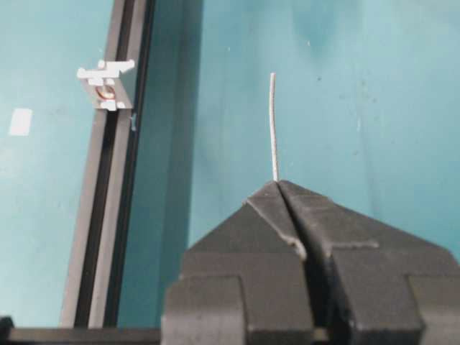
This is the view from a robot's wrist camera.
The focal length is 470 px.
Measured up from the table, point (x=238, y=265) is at 16.9 centimeters.
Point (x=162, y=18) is 0.0 centimeters above the table.
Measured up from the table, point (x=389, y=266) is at 16.8 centimeters.
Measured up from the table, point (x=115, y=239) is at 3.5 centimeters.
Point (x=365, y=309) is 17.4 centimeters above the table.
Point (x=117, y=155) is 3.7 centimeters above the table.
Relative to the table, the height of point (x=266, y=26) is 0.0 centimeters.
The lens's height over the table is 23.8 centimeters.
